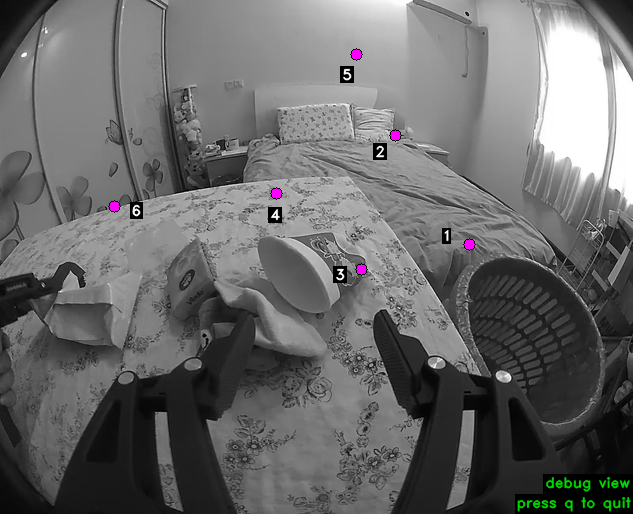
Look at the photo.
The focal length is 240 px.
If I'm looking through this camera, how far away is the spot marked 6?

1157 millimetres

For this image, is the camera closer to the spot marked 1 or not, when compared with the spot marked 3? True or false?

false

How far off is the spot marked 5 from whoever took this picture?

1750 millimetres

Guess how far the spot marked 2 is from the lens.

2114 millimetres

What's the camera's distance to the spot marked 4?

419 millimetres

